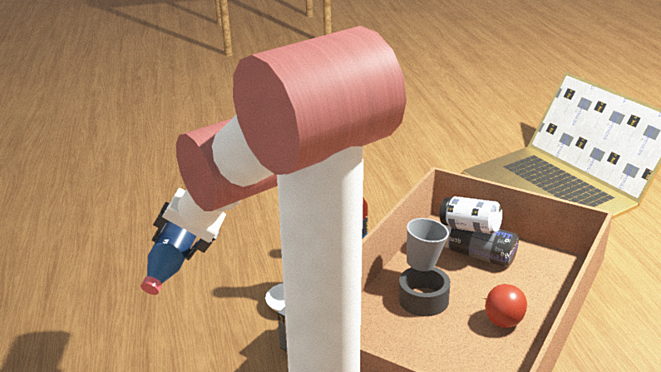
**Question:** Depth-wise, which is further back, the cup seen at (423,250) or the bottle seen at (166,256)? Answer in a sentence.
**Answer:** Comparing the cup seen at (423,250) with the bottle seen at (166,256), the object at greater depth is the cup.

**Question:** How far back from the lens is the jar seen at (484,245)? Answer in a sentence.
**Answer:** From the lens, the jar seen at (484,245) is about 1.46 metres away.

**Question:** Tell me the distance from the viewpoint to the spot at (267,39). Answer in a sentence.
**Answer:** The spot at (267,39) is at a depth of 2.79 metres.

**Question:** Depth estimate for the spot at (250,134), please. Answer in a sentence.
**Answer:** Judging by eye, the spot at (250,134) is 0.66 metres from the camera.

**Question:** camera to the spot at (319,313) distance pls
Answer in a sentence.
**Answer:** The photo places the spot at (319,313) at a depth of 0.73 metres.

